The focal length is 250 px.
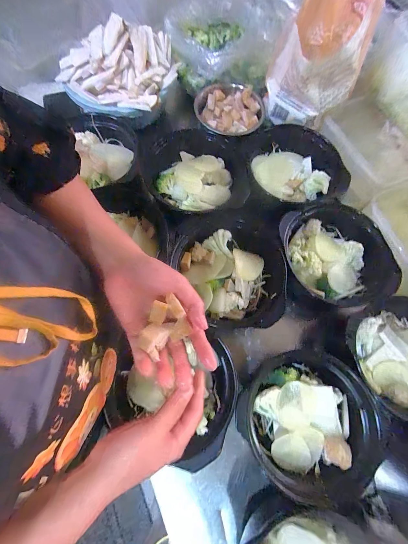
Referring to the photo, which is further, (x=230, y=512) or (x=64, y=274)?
(x=230, y=512)

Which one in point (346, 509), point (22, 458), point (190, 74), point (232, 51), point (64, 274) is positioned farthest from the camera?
point (190, 74)

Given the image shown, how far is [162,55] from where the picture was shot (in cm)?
48.3

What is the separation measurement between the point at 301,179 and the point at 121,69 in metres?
0.394

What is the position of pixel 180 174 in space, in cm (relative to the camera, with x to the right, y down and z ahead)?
(-4.4, -18.6, 47.7)

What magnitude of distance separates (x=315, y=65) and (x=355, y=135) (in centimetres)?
27.6

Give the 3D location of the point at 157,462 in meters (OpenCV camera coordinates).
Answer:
(-0.042, 0.173, 0.226)

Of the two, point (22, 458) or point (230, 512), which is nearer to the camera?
point (22, 458)

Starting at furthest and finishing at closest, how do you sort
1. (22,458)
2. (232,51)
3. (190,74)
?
1. (190,74)
2. (232,51)
3. (22,458)

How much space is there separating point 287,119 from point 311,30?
155mm

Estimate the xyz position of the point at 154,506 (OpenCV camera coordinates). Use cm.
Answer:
(-19.1, 90.5, 96.2)

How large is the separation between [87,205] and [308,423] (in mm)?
397

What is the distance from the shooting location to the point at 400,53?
1.578ft

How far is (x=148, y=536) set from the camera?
947mm

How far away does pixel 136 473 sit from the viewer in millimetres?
217

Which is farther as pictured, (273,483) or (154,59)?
(154,59)

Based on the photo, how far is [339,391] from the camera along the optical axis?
1.215 feet

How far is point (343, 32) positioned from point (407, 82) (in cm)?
15.7

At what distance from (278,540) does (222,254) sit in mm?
390

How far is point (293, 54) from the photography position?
1.255ft

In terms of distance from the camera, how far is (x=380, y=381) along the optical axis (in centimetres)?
38.1

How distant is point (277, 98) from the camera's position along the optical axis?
467 millimetres

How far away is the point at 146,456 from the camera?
0.731ft
